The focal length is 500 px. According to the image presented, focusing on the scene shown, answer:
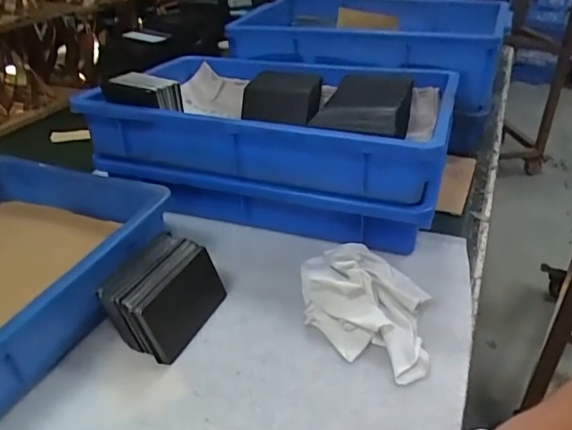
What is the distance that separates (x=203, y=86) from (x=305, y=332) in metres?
0.399

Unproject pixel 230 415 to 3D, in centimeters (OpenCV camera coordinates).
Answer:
(-3.9, 13.9, 34.6)

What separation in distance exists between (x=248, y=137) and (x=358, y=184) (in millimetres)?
107

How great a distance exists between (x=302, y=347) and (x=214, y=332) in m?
0.073

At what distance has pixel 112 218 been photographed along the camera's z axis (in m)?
0.490

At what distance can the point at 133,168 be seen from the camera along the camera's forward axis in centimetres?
52.0

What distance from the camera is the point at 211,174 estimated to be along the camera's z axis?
493mm

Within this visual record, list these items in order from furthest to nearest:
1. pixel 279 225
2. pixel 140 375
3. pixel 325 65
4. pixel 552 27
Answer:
1. pixel 552 27
2. pixel 325 65
3. pixel 279 225
4. pixel 140 375

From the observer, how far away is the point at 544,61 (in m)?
2.433

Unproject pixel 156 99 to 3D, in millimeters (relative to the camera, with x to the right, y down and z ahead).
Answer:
(-122, -109, 474)

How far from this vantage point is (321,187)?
0.458 m

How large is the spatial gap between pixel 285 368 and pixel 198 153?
8.71 inches

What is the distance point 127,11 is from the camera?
906 millimetres

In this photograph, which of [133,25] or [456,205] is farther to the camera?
[133,25]

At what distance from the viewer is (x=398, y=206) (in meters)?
0.441

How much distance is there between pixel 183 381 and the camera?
0.370 meters

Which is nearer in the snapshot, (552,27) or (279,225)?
(279,225)

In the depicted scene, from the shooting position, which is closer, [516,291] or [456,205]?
[456,205]

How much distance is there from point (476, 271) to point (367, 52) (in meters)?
0.296

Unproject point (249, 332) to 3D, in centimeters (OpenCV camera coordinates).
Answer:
(-3.0, 9.5, 40.4)

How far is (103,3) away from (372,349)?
0.739 m

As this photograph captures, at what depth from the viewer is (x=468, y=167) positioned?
624 millimetres

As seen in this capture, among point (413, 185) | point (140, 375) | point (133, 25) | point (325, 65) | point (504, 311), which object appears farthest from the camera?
point (504, 311)
